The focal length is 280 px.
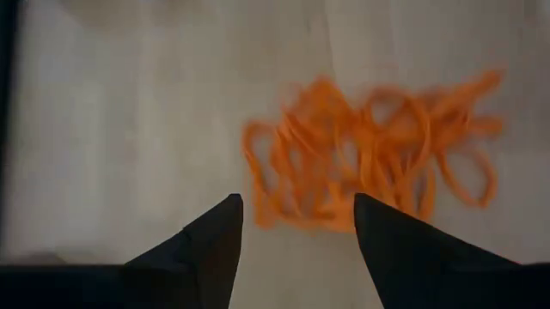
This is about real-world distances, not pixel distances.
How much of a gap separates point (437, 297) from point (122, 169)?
0.844 feet

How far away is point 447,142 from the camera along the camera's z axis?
176mm

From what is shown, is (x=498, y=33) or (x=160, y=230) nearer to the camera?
(x=498, y=33)

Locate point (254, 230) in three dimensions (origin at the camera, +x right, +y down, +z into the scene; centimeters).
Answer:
(-1.6, 5.4, 20.3)

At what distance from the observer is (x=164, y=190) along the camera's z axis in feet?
0.761

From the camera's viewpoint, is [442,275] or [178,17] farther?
[178,17]

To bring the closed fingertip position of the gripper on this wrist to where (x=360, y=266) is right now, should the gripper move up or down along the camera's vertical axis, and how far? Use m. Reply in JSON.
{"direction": "down", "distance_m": 0.052}

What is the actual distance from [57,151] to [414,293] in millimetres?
332

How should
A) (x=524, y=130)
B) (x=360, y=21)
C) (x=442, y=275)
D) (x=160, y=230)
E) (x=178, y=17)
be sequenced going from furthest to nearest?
(x=178, y=17), (x=160, y=230), (x=360, y=21), (x=524, y=130), (x=442, y=275)

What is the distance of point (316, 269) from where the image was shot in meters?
0.186

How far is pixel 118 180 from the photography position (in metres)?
0.248

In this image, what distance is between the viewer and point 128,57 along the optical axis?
26.9 centimetres

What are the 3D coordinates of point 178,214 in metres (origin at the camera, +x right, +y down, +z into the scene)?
(-0.080, 0.046, 0.224)

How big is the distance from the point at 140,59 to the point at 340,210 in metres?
0.229

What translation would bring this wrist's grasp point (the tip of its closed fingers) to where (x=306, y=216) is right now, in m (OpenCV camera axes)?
(0.010, 0.023, 0.084)

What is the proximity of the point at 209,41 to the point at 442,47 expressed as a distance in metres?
0.183

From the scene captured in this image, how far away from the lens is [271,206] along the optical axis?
0.202 meters

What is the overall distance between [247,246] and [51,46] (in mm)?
313

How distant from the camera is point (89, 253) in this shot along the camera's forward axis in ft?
0.798

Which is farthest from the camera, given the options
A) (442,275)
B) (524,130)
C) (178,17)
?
(178,17)

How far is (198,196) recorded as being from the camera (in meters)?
0.222

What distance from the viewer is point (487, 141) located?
0.170 meters

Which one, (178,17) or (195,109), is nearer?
(195,109)

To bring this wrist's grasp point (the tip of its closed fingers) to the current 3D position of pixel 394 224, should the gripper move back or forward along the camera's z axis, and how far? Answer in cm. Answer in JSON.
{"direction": "back", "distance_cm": 3.1}

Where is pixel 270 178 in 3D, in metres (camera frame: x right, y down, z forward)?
(-0.005, 0.016, 0.206)

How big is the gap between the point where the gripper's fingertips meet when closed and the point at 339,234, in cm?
8.9

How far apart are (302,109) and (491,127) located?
0.122 meters
